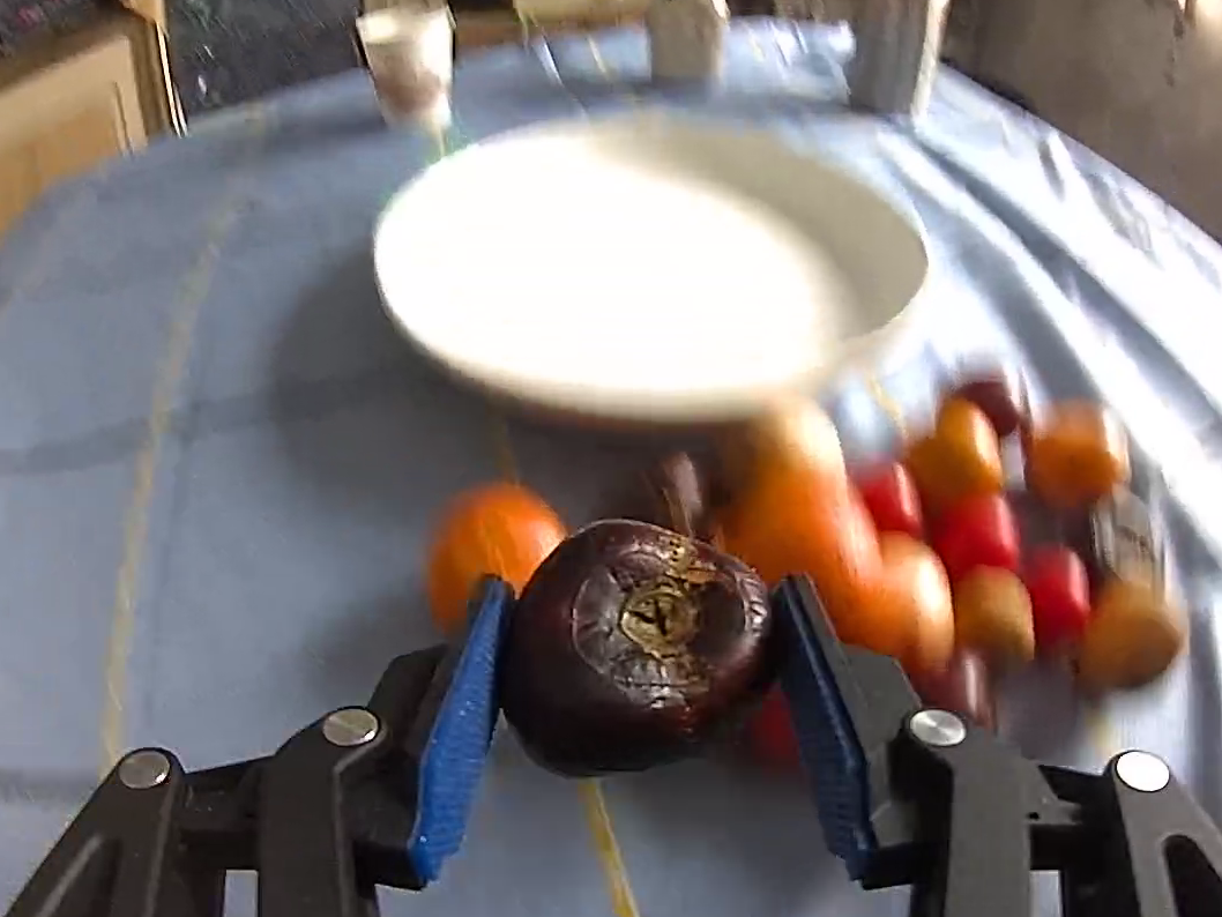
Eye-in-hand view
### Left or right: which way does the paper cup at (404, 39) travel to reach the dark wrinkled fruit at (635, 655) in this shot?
right

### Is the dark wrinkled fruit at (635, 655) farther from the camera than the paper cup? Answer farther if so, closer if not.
closer

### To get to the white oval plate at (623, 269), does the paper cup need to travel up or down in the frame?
down

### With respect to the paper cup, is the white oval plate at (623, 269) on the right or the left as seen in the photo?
right

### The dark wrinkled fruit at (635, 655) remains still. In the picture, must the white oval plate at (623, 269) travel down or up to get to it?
down

